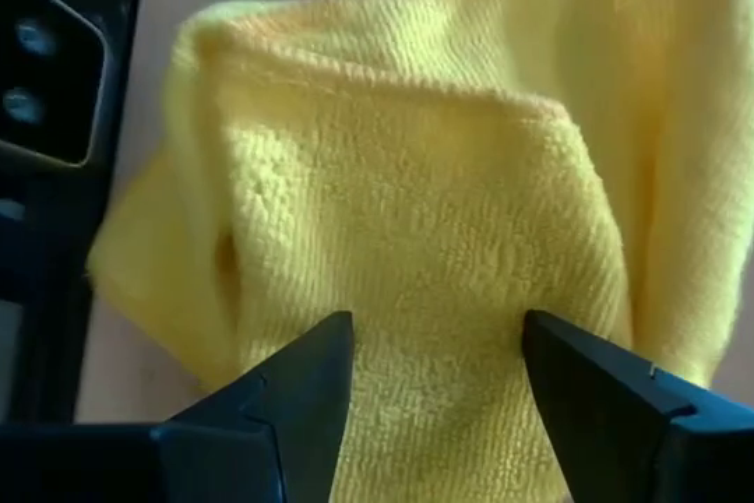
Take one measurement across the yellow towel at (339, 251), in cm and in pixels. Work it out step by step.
True span ~ 17.7 cm
Opposite edges: (92, 251), (746, 251)
Apparent span = 746 - 92 = 654 px
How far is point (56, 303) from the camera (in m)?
0.14
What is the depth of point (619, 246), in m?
0.10
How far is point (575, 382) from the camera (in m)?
0.08
